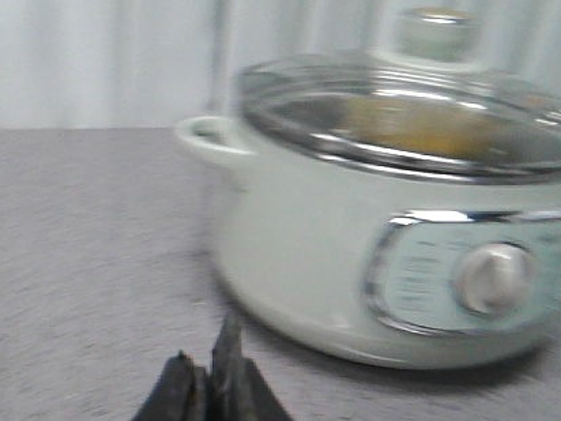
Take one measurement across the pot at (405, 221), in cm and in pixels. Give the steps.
Real size: about 20.2 cm
Edges: (288, 334), (480, 66)
Apparent size = sqrt((480 - 288)^2 + (334 - 66)^2) = 330 px
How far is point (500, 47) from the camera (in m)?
0.868
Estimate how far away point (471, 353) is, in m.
0.380
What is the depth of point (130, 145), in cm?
76.6
